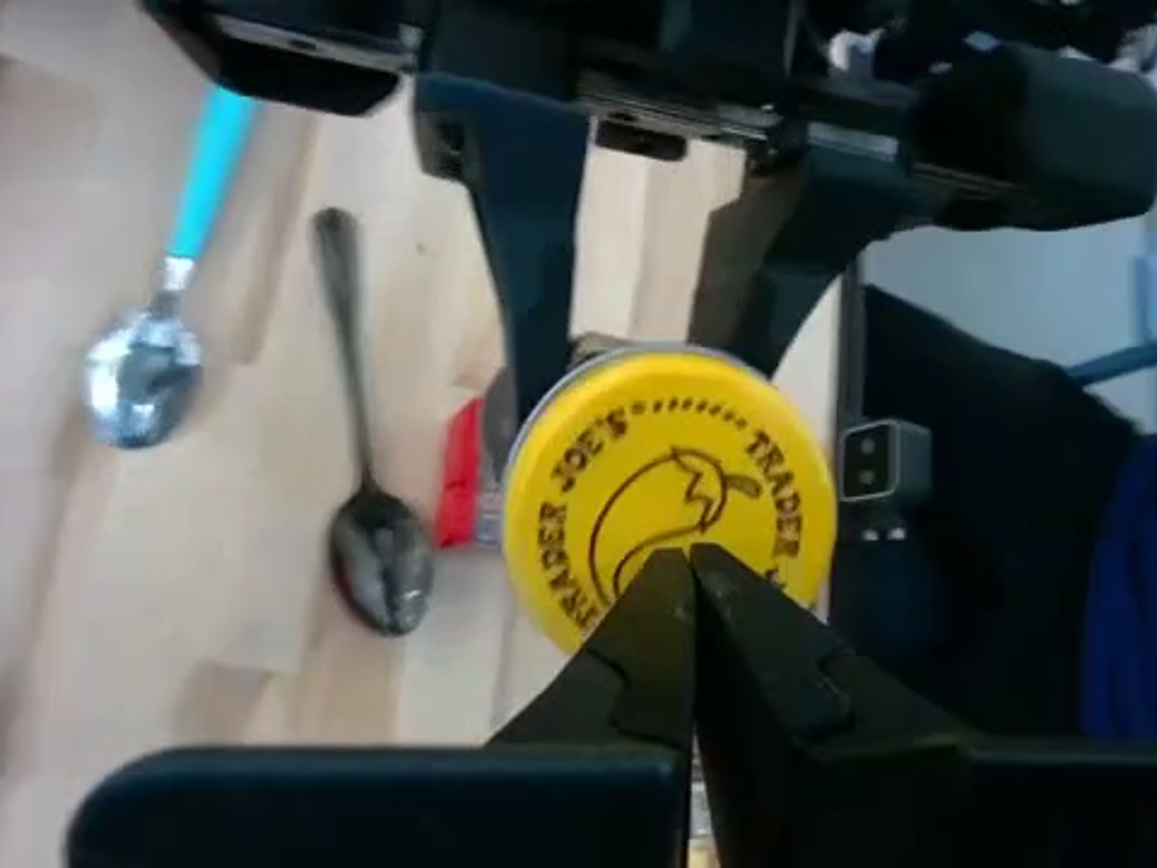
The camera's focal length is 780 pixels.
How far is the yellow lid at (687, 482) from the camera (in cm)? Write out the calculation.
Actual size ≈ 4.5 cm
Edge pixels: (505, 518), (822, 457)
Apparent size = √((822 − 505)² + (518 − 457)²) = 323 px
Depth = focal length × actual size ÷ apparent size = 780 × 4.5 ÷ 323 = 10.9 cm
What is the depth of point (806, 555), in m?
0.112
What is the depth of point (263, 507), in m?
0.339
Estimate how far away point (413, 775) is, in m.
0.035
